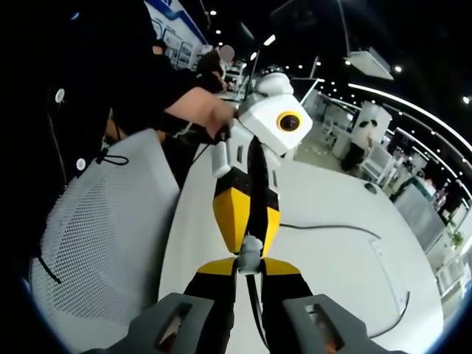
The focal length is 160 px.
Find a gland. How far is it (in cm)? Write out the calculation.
Pixel: (251, 253)
Edges: (238, 253), (260, 256)
Span in the image = √((260 − 238)² + (256 − 253)²) = 22 px
Physical span ≈ 1.6 cm
Distance = focal length × physical span ÷ span in the image = 160 × 1.6 ÷ 22 = 11.6 cm
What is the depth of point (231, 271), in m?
0.09
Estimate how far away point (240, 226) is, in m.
0.12
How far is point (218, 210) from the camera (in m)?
0.13
